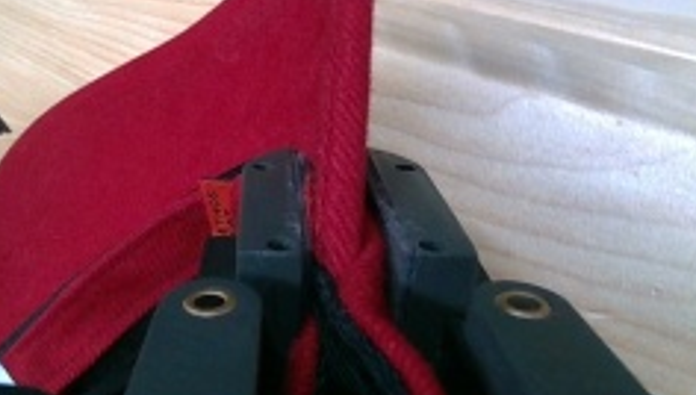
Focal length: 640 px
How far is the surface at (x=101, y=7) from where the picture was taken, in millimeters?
about 367 millimeters
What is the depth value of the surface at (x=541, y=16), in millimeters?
about 228 millimeters
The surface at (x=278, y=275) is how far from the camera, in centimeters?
about 7.9 centimeters
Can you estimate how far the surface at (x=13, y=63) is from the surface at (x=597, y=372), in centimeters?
about 41.9 centimeters
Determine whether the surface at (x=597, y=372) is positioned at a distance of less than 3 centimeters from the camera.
no
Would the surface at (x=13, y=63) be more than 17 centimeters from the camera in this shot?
yes
